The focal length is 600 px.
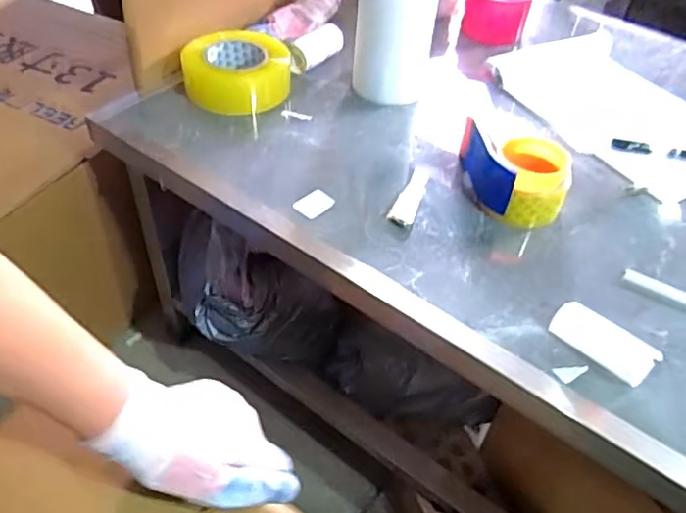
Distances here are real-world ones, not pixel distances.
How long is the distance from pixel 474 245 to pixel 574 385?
0.586ft

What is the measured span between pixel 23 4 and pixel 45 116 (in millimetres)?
379

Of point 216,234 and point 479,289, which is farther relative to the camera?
point 216,234

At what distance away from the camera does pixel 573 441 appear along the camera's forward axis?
1.669 feet

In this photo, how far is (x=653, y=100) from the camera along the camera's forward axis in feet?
2.705

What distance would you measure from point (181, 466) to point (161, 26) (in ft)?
1.932

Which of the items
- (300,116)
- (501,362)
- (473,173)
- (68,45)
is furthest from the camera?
(68,45)

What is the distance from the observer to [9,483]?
0.457 meters

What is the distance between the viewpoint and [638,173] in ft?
2.371

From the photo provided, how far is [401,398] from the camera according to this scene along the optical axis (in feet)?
2.757

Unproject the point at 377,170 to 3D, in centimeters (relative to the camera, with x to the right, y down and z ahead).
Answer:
(4.1, -10.1, 71.0)

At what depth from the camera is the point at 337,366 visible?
857 millimetres

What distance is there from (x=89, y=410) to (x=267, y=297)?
1.437 feet

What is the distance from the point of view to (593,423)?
1.629ft

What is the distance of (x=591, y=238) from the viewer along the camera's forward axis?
0.656 metres

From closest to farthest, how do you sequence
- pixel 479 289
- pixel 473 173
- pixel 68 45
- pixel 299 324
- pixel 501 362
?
pixel 501 362 < pixel 479 289 < pixel 473 173 < pixel 299 324 < pixel 68 45

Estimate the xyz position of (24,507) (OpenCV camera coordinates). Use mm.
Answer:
(-237, 188, 448)

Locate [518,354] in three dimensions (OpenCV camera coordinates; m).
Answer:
(0.158, 0.088, 0.539)

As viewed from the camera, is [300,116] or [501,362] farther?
[300,116]

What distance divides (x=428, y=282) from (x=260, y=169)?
251 millimetres

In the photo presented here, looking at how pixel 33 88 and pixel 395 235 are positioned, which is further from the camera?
pixel 33 88

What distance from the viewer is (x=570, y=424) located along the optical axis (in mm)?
501

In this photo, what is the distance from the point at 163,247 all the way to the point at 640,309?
65.6 centimetres
